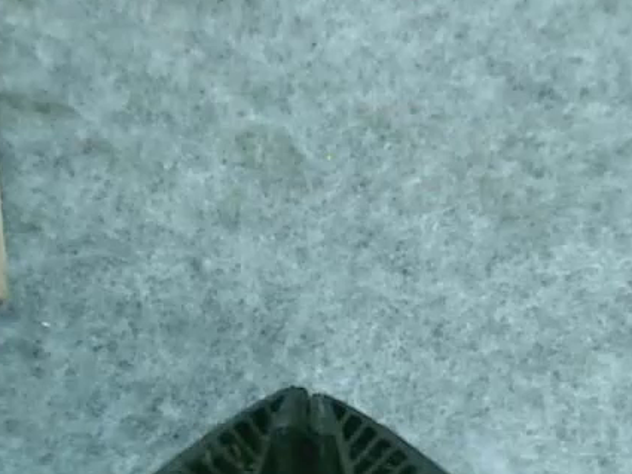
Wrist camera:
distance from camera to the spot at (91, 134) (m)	0.147
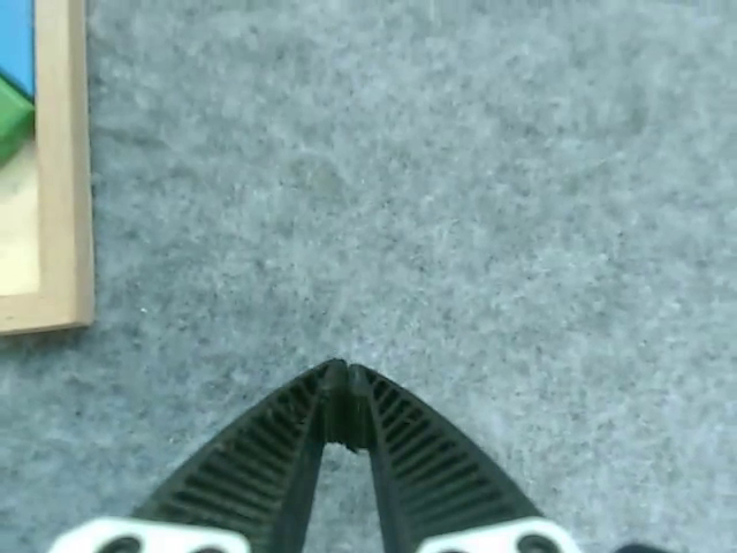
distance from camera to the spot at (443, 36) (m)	0.148
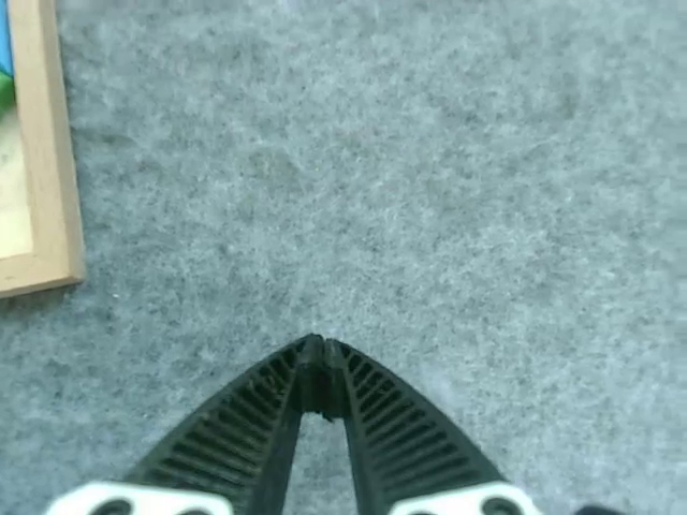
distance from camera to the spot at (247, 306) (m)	0.136
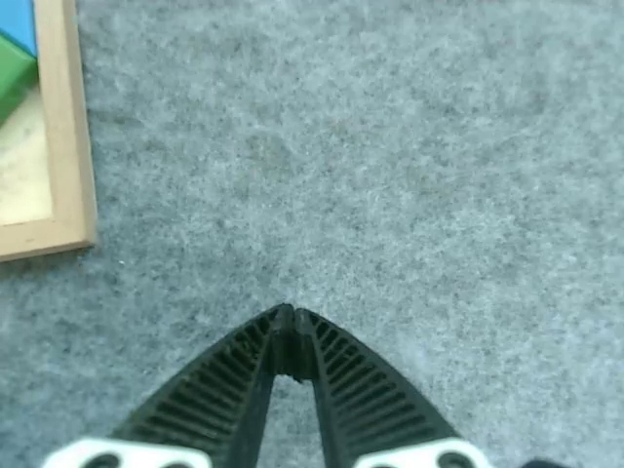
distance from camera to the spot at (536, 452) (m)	0.128
